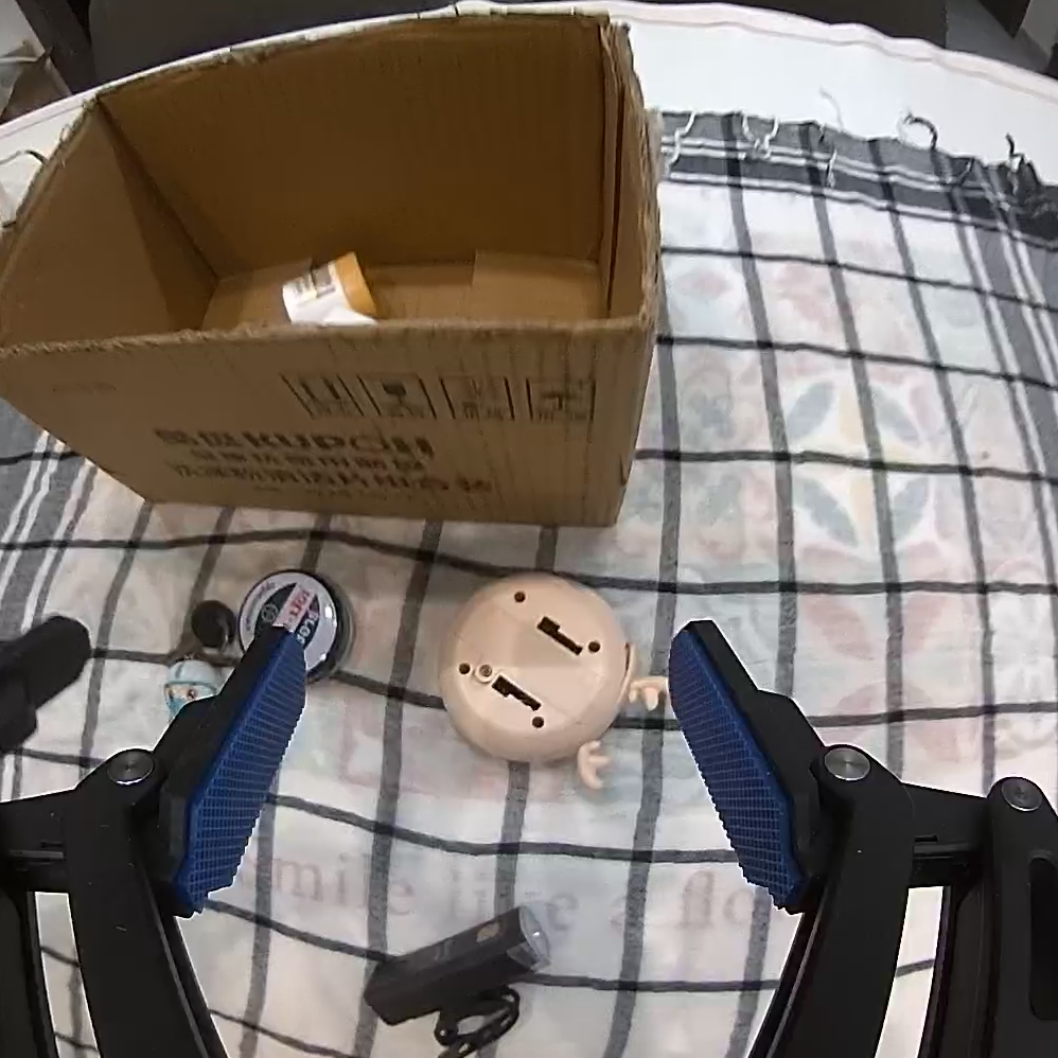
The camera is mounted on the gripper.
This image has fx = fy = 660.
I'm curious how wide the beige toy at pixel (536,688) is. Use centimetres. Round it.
7 centimetres

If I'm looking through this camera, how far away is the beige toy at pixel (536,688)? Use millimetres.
216 millimetres

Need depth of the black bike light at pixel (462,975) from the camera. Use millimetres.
181 millimetres

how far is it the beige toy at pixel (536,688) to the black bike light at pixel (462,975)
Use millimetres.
114 millimetres

